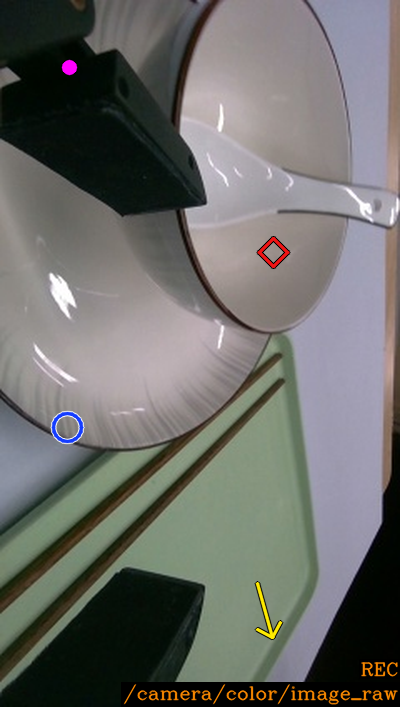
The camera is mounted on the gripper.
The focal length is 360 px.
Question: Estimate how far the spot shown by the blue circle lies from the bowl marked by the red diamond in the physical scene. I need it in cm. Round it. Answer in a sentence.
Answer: The Euclidean distance from the bowl marked by the red diamond to the spot shown by the blue circle measures 12cm.

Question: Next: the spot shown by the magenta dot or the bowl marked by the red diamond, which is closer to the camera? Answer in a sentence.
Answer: Checking the spot shown by the magenta dot against the bowl marked by the red diamond, the one with less depth is the spot shown by the magenta dot.

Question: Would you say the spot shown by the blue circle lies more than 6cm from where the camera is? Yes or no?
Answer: yes

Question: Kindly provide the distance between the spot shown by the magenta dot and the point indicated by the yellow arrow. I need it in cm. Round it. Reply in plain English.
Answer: Straight-line distance, the spot shown by the magenta dot to the point indicated by the yellow arrow: 51cm.

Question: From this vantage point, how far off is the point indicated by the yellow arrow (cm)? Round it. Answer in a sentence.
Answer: Relative to the camera, the point indicated by the yellow arrow sits at a depth of 40cm.

